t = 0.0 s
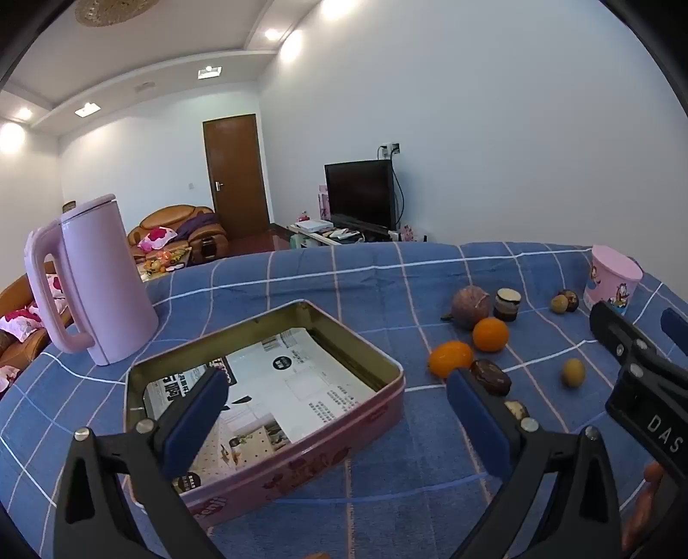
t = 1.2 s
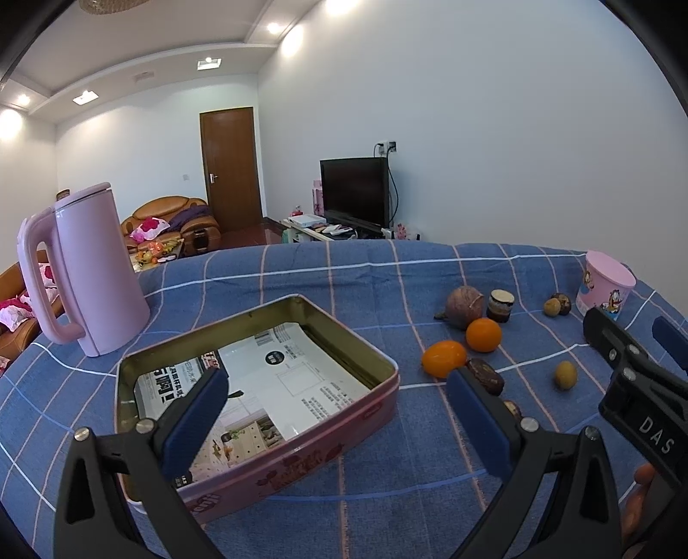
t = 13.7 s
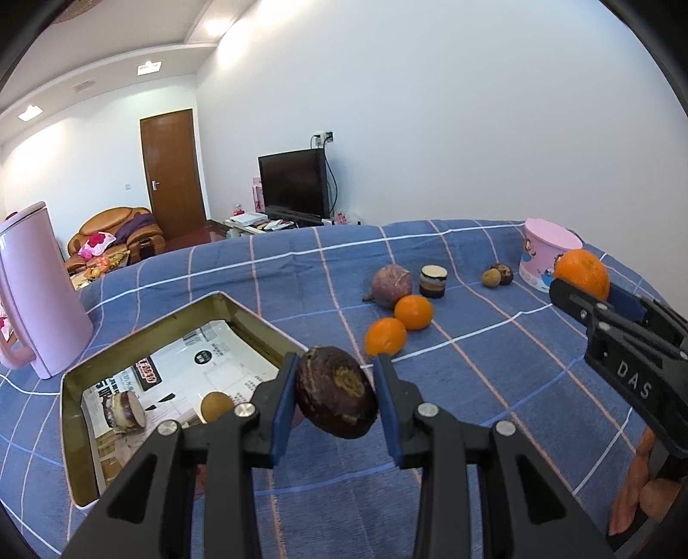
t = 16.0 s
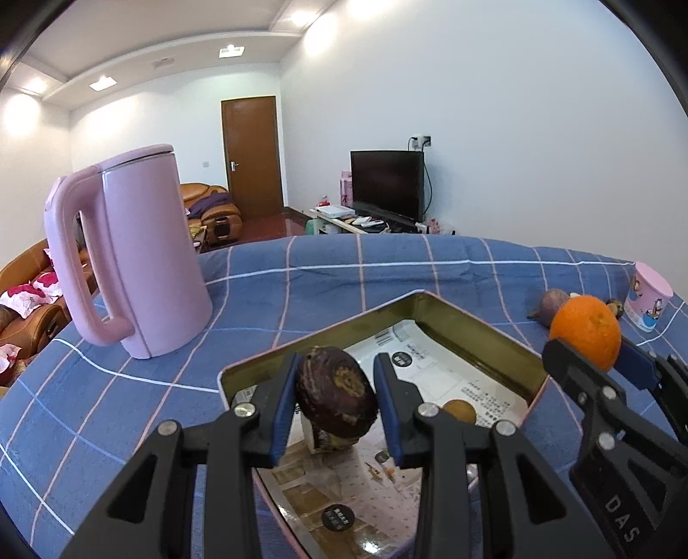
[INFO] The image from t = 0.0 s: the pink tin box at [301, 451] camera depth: 0.4 ft
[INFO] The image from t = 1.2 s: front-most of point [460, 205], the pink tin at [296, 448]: The pink tin at [296, 448]
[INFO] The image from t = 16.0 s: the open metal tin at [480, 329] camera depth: 0.7 ft
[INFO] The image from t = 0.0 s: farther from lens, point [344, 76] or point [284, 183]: Point [284, 183]
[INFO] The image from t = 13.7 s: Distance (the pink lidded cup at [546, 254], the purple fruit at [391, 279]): 0.8 ft
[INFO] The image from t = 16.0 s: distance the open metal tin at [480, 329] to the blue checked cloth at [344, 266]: 0.6 ft
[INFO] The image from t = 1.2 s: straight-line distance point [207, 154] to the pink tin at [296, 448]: 14.3 ft
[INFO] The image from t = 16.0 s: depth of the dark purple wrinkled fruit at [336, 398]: 0.3 ft
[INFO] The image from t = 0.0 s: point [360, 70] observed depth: 4.6 ft
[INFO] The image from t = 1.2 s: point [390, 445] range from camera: 0.5 ft
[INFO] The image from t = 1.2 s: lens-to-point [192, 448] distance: 0.2 ft
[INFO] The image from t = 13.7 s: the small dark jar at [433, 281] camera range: 1.0 ft
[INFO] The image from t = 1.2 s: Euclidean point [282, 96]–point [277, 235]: 6.4 ft
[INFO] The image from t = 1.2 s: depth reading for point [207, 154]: 10.9 ft
